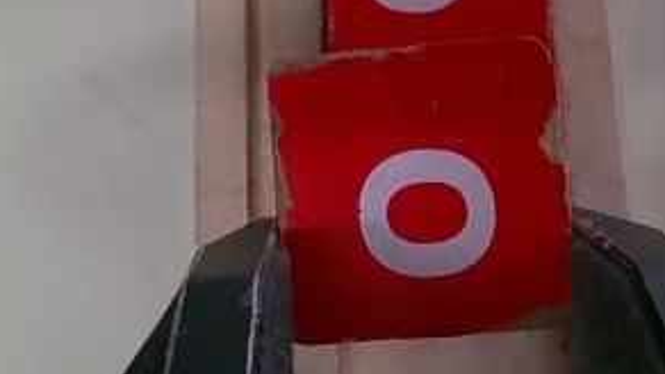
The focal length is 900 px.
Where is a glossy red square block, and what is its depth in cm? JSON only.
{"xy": [427, 208], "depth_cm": 9.4}
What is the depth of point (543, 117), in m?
0.096
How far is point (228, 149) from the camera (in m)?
0.133
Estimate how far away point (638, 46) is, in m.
0.137
